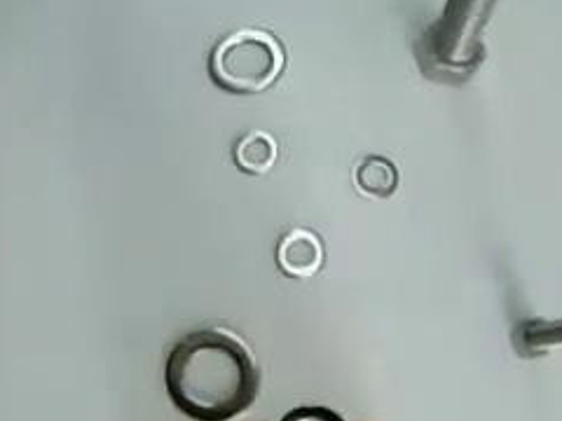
> Any idea how wide the small washer located at (244, 85) is? Reply in plain English.
The small washer located at (244, 85) is approximately 0.034 m in width.
> I'd like the distance from the camera to the small washer located at (244, 85). Reply in plain English.
The small washer located at (244, 85) sits 0.212 m from the camera.
